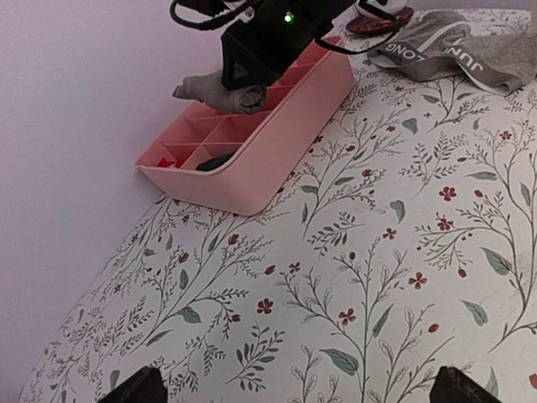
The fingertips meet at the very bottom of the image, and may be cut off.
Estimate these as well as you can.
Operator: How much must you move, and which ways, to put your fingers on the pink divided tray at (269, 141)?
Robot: Left by 3.1 centimetres, up by 2.2 centimetres, forward by 28.1 centimetres
